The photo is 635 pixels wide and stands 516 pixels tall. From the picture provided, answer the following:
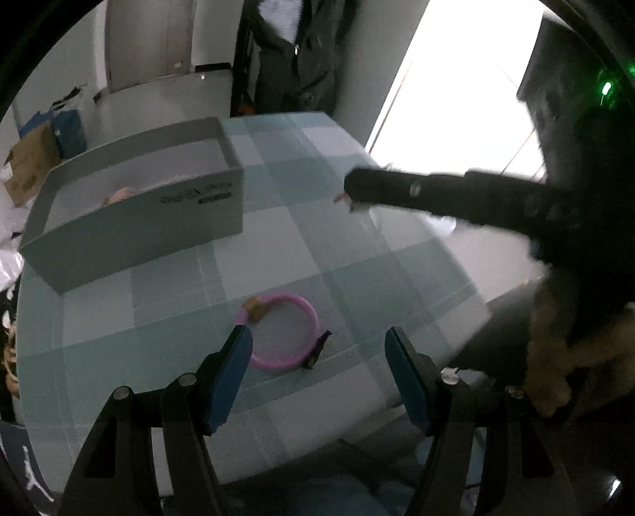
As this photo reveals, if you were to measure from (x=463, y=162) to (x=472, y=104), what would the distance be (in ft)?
0.778

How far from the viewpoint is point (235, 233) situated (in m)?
0.185

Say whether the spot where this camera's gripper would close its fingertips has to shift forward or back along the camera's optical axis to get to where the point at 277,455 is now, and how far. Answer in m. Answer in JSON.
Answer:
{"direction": "back", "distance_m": 0.020}

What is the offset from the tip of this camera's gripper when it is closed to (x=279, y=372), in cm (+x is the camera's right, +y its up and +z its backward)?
(-2.3, -2.7, -0.8)

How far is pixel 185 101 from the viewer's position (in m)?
1.128

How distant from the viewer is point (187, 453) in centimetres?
4.5

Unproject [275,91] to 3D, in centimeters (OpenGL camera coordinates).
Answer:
(-9.3, 39.6, -42.9)

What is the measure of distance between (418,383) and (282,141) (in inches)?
11.62

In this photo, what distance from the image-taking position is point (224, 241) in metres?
0.180

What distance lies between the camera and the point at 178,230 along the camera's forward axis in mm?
150

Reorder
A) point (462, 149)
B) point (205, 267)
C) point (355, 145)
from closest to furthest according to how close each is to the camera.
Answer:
1. point (205, 267)
2. point (355, 145)
3. point (462, 149)

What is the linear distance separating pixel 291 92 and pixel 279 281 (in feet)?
1.547

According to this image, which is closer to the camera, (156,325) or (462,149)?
(156,325)

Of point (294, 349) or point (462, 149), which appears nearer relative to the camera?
point (294, 349)

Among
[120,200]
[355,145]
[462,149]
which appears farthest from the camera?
[462,149]

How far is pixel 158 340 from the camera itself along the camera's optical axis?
12.9cm

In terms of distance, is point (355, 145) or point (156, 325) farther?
point (355, 145)

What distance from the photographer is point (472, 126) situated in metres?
0.474

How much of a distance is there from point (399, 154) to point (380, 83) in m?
0.191

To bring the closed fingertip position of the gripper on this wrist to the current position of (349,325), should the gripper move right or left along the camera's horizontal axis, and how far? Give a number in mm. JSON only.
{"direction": "right", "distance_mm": 23}

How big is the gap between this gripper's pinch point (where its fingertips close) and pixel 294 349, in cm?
2.7

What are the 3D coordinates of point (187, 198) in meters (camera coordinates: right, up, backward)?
(-0.081, 0.046, -0.133)

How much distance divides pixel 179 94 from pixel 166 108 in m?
0.269

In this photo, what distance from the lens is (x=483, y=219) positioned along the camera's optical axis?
65 mm

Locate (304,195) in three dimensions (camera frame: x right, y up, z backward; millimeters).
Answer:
(-12, 73, -227)

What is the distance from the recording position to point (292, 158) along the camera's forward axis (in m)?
0.257
